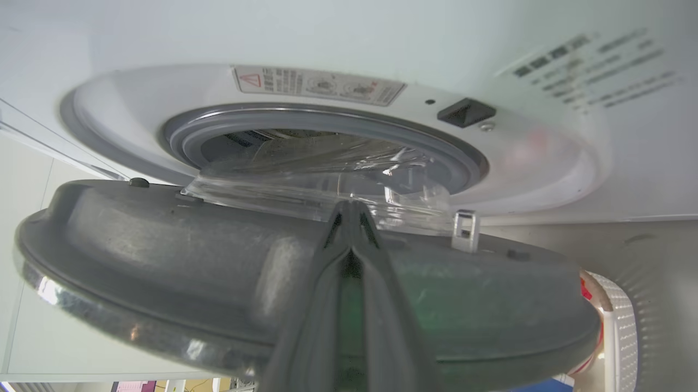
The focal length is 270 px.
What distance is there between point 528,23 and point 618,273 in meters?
0.564

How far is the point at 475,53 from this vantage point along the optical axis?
0.263ft

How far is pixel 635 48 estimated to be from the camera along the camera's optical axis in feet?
0.229

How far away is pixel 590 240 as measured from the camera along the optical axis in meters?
0.457

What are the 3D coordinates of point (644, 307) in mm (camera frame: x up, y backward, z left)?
(-178, -388, -462)

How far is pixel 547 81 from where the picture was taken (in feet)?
0.296

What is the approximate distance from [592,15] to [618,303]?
0.465 m

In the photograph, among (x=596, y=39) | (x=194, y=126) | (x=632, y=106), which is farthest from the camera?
(x=194, y=126)

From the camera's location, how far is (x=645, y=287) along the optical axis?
15.40 inches

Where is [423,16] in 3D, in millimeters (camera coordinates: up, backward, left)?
(45, -67, -20)

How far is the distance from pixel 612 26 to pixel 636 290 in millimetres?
552

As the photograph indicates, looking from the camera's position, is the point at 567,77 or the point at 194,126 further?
the point at 194,126

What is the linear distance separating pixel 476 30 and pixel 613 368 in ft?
1.461

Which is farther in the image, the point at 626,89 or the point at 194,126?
the point at 194,126

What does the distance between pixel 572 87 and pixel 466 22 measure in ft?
0.177

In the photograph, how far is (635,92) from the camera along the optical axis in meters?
0.089

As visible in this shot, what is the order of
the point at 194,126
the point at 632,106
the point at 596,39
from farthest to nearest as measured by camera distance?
the point at 194,126
the point at 632,106
the point at 596,39

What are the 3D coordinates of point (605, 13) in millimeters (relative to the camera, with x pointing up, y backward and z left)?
(43, -61, -63)

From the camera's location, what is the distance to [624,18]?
2.41 inches

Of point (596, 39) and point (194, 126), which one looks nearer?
point (596, 39)

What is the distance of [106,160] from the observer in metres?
0.258

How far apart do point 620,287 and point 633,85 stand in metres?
0.518

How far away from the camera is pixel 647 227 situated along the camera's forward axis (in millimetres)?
398
